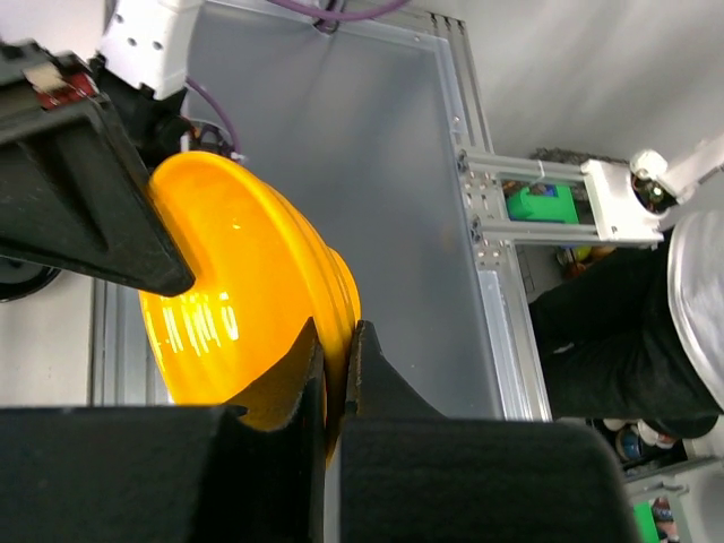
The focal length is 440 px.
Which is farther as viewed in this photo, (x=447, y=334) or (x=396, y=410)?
(x=447, y=334)

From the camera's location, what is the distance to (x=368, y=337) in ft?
0.40

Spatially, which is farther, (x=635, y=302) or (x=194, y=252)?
(x=635, y=302)

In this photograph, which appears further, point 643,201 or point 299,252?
point 643,201

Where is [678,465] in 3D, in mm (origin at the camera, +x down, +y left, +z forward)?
(312, -519, 714)

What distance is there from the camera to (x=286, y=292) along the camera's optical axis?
161 millimetres

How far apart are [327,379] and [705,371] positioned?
33.04 inches

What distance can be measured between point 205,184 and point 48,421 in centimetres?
13.1

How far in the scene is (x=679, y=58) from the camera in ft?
3.68

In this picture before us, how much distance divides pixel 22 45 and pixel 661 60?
4.586 ft

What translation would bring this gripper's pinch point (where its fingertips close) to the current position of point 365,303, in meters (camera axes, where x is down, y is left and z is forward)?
(0.022, -0.013, 0.448)

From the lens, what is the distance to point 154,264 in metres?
0.18

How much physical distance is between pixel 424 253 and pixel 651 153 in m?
0.43

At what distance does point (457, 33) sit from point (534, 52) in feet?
0.94

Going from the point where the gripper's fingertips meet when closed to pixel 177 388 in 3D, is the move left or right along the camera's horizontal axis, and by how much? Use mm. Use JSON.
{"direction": "left", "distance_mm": 74}

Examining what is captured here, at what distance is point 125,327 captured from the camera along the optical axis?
0.48m

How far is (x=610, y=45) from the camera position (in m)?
1.04

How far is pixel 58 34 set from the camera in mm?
544

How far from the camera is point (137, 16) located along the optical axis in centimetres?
36.5

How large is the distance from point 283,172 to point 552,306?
819mm

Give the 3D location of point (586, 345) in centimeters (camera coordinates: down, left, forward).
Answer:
(15.7, -50.0, 97.2)

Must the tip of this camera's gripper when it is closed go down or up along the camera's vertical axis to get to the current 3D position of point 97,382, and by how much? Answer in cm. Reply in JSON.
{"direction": "down", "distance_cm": 9.5}

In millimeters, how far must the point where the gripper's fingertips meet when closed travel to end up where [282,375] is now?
55

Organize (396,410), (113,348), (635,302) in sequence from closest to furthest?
(396,410)
(113,348)
(635,302)

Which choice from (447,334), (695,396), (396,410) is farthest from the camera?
(695,396)

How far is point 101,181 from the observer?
157 mm

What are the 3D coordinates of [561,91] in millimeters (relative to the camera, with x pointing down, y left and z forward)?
(-491, -540, 1176)
